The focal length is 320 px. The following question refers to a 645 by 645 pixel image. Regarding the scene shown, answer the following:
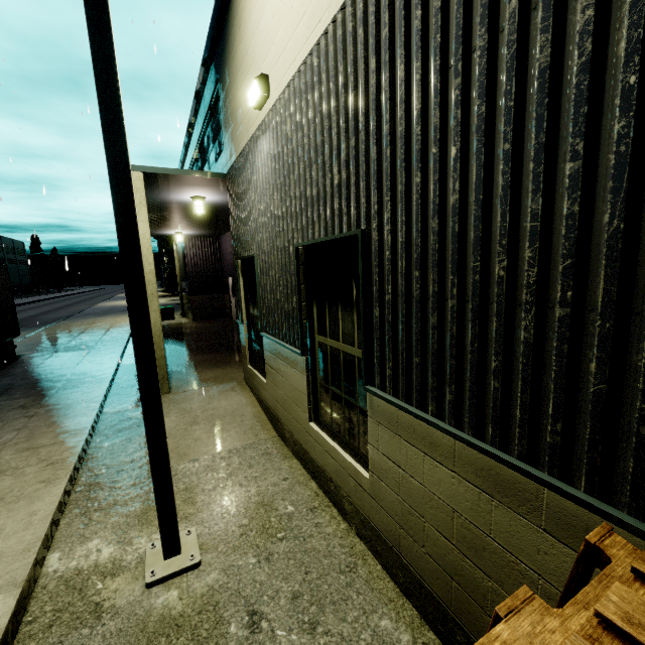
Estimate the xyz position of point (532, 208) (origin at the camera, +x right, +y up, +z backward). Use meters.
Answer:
(1.07, 0.58, -1.65)

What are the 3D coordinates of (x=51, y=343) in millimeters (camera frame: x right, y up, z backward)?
(-12933, -987, -15414)

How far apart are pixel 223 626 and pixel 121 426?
5.21 m

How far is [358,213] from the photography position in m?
3.00

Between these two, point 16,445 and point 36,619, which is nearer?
point 36,619

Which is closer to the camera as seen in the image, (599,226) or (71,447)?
(599,226)

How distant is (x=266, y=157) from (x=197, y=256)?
1546 centimetres

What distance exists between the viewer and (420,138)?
2244 millimetres

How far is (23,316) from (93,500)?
36898mm

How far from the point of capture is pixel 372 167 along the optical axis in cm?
275

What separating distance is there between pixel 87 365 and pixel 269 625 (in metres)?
11.2

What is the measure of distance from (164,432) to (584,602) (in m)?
3.32

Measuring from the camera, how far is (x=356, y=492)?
365cm

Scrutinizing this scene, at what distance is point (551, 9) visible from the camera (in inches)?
58.2

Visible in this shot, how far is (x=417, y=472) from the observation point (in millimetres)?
2674

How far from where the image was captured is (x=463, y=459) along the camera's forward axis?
2.23m

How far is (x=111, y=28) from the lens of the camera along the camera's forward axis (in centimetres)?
270

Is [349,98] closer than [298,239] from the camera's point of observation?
Yes

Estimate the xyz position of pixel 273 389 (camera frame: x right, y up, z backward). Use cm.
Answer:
(-92, -126, -606)

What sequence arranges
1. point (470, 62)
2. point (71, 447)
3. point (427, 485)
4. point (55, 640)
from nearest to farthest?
point (470, 62), point (427, 485), point (55, 640), point (71, 447)

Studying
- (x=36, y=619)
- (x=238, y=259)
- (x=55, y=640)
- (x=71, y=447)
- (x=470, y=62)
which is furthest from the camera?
(x=238, y=259)

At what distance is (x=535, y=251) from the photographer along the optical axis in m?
1.66

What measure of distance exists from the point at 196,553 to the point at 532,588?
10.6 ft
